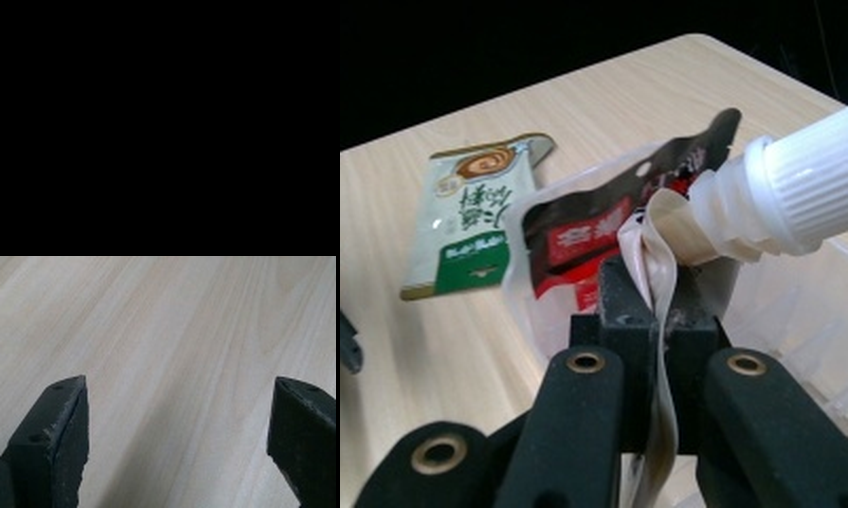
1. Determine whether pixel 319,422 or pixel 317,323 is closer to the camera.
pixel 319,422
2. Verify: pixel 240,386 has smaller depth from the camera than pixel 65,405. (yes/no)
no
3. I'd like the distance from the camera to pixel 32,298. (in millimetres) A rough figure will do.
164 millimetres
